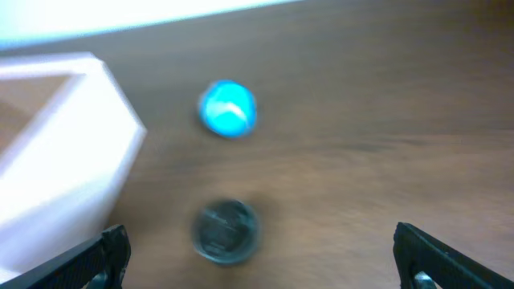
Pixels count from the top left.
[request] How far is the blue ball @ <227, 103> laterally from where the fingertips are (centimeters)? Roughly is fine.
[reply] 3 cm to the left, approximately.
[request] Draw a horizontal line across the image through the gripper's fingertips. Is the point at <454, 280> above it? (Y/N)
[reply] N.
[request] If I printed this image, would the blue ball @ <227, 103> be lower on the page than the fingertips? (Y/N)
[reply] N.
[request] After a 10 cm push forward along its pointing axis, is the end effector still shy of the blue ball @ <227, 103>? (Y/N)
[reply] Y
